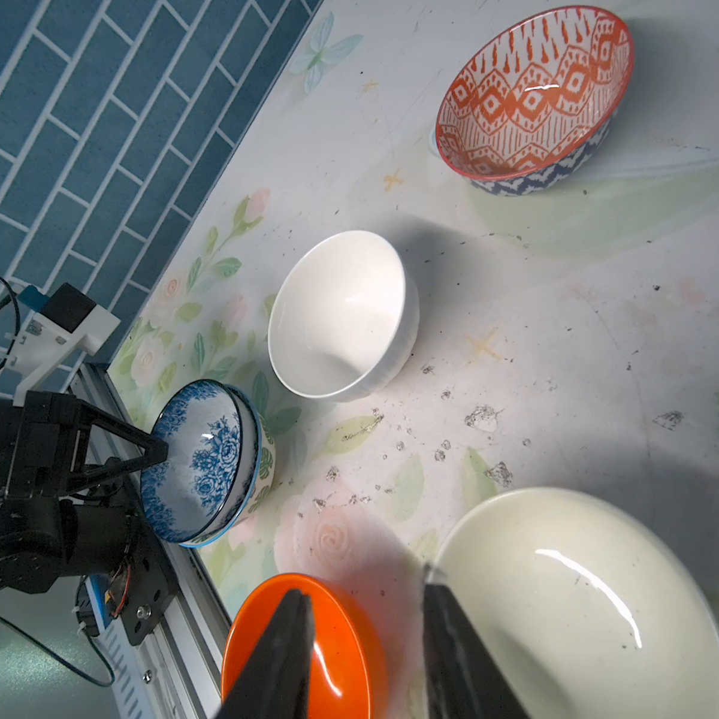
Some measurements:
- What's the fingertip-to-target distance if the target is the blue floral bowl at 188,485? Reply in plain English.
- From the end effector fingertips to the blue floral bowl at 188,485 it is 28 centimetres.
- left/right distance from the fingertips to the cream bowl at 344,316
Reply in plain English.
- The horizontal offset in the image from the tool tip to the cream bowl at 344,316 is 1 centimetre to the left.
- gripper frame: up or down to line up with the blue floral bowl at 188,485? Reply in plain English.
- To aim directly at the blue floral bowl at 188,485, the end effector must shift, in its own frame, down.
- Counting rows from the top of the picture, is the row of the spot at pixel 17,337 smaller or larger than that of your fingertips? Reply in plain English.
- The row number is smaller for the spot at pixel 17,337.
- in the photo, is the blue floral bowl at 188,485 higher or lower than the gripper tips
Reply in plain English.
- In the photo, the blue floral bowl at 188,485 appears higher than the gripper tips.
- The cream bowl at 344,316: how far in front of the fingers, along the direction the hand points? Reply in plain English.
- Only counting the approach direction, the cream bowl at 344,316 is forward of the fingertip plane by 26 centimetres.
